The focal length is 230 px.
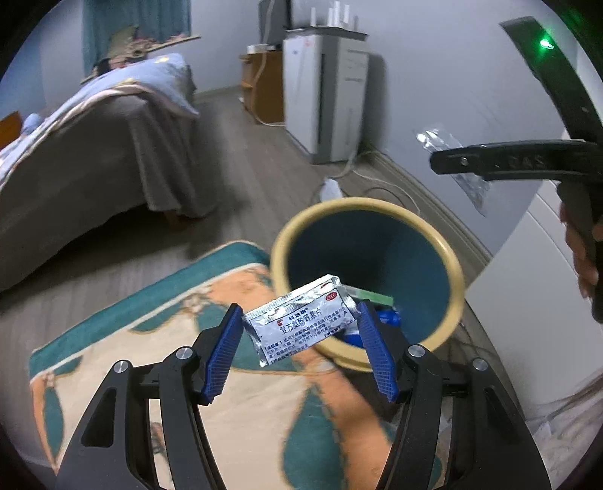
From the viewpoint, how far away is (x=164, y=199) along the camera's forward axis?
1.739 ft

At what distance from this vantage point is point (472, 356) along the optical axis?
0.422 m

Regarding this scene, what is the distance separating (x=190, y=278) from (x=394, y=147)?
35.32 inches

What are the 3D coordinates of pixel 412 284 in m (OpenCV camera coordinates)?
(0.196, 0.062, 0.377)

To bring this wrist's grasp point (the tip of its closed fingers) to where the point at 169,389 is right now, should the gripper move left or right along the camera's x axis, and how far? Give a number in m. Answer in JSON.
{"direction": "left", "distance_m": 0.039}

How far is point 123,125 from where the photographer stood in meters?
0.391

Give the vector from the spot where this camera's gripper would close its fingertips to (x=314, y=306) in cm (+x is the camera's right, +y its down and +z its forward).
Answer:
(0.6, -0.5, -1.4)

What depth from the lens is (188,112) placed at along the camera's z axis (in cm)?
52.7

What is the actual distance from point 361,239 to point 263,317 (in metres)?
0.316

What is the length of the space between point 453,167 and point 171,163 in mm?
644

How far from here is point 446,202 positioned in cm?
68.7

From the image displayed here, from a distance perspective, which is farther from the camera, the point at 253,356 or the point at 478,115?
the point at 478,115

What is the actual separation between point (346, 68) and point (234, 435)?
41.19 inches

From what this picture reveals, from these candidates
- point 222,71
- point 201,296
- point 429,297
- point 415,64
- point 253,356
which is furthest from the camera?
point 222,71

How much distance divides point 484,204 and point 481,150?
73 millimetres

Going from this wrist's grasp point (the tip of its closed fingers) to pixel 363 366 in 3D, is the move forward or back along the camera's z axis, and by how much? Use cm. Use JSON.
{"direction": "forward", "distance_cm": 7.4}

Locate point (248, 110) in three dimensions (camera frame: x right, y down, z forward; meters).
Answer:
(-0.406, -1.055, 1.509)

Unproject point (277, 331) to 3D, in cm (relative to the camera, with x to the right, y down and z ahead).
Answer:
(-1.2, 4.1, 11.1)

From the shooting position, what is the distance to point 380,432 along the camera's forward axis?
0.565 feet

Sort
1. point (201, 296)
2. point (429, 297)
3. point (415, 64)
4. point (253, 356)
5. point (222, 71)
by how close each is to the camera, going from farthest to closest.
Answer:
point (222, 71)
point (415, 64)
point (429, 297)
point (201, 296)
point (253, 356)

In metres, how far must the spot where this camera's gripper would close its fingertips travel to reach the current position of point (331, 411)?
0.142

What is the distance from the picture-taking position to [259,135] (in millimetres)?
1230

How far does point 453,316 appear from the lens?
0.229 m

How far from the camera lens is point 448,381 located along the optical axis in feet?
0.190

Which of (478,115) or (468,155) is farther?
(478,115)

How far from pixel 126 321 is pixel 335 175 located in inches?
34.55

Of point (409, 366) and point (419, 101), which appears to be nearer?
point (409, 366)
